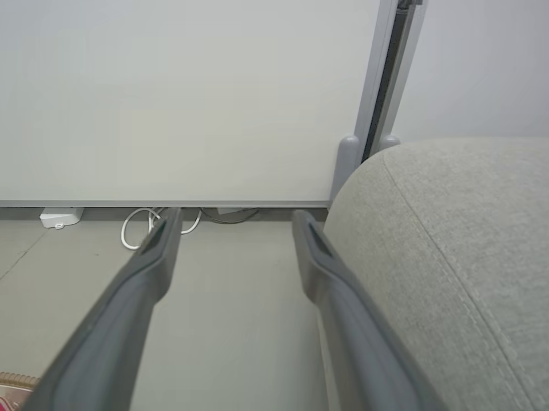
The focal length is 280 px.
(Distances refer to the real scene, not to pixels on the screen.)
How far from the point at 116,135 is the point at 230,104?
0.251 m

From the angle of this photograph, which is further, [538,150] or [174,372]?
[174,372]

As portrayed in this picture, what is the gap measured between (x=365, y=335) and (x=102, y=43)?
592 mm

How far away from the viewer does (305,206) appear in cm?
69.2

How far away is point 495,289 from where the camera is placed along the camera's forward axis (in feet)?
0.529

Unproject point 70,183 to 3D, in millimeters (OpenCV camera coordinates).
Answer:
(-488, -53, 610)

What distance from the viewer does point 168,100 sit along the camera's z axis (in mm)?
518

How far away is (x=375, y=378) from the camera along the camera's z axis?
5.7 cm

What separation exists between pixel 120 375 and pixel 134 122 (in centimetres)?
57.9

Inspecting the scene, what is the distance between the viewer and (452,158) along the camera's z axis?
0.271 metres

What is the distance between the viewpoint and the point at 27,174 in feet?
1.920

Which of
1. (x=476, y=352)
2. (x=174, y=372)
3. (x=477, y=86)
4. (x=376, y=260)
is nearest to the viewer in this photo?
(x=476, y=352)

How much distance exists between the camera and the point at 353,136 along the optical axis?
1.937 feet

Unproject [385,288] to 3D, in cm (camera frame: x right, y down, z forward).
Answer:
(8.0, 6.1, 21.4)

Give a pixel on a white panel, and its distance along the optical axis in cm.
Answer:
[161,97], 51.3 cm

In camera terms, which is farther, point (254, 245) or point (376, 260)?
point (254, 245)

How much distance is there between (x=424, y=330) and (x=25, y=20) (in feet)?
2.273

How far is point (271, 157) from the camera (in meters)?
0.607
